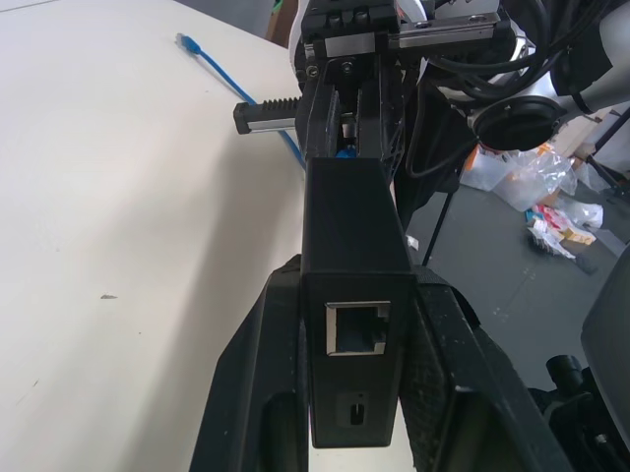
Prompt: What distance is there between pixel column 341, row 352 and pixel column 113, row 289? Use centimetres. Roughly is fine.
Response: Estimated: 14 cm.

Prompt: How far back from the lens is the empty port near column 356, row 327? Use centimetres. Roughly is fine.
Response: The depth is 7 cm.

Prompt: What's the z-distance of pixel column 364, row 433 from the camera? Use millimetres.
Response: I'd say 85 mm.

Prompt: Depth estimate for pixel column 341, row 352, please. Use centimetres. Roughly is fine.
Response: Around 8 cm.

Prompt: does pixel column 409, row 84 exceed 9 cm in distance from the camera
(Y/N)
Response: Y

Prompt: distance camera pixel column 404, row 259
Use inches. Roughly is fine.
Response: Around 3 in.

